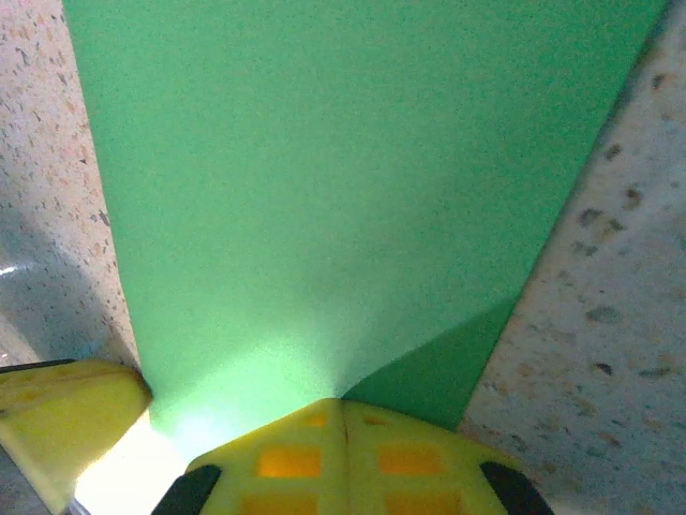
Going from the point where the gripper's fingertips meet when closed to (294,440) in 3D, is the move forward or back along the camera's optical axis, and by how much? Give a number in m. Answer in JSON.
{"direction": "back", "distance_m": 0.022}

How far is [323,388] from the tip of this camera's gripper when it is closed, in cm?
0.9

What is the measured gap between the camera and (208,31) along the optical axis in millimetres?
71

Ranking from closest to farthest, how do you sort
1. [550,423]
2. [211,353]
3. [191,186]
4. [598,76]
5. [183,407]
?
[598,76], [550,423], [191,186], [211,353], [183,407]

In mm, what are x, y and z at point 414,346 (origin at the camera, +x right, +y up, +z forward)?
(12, -15, 74)

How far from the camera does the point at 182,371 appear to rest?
0.420ft

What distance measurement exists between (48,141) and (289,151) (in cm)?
8.9

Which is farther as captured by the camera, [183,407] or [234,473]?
[183,407]

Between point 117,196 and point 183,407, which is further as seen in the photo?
point 183,407

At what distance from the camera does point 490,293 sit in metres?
0.06

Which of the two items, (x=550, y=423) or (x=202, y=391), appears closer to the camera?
(x=550, y=423)

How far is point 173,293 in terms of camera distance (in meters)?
0.11

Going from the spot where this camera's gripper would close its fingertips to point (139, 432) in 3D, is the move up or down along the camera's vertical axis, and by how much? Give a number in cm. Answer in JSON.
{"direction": "down", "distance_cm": 3.7}

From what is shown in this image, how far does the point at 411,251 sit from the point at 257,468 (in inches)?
1.62

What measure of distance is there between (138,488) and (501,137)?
0.788 feet

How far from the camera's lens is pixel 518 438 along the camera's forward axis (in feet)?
0.23

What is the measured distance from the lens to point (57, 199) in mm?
129

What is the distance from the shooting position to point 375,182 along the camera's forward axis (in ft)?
0.21

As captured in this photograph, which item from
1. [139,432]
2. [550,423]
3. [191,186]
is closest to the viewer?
[550,423]

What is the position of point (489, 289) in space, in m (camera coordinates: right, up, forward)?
(0.021, -0.004, 0.061)

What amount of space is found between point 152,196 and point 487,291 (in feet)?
0.26

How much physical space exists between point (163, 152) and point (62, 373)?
0.10 metres

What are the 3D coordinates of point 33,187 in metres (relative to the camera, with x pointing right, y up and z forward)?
(-0.101, 0.024, 0.135)

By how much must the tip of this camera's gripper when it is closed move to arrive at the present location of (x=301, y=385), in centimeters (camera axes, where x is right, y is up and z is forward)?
(-1.1, 0.6, 0.4)

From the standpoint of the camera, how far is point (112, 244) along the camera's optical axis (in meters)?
0.12

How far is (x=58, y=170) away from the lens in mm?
121

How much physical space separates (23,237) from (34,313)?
0.157ft
